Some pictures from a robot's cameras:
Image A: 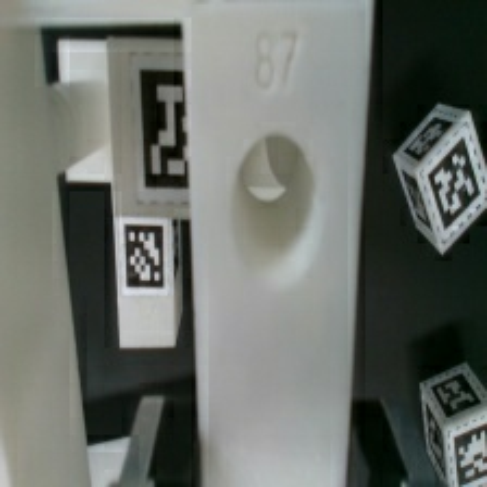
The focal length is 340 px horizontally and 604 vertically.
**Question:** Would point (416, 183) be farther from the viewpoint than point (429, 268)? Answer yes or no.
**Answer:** No

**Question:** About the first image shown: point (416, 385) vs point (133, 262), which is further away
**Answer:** It would be point (416, 385).

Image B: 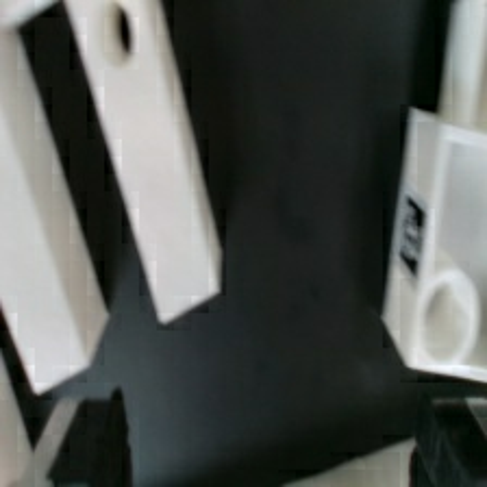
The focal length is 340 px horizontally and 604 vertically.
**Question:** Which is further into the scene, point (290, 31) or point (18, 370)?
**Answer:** Point (18, 370) is further.

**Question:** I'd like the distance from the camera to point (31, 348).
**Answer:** I'd estimate 17.0 cm.

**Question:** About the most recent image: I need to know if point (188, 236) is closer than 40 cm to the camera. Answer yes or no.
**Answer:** Yes

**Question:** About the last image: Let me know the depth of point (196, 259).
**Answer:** It's about 16.3 cm away.

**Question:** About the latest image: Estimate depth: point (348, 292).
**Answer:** Looks like 20.3 cm.

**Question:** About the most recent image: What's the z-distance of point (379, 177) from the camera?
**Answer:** Close to 19.1 cm.

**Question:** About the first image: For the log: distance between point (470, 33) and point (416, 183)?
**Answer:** About 6.3 cm, straight-line.

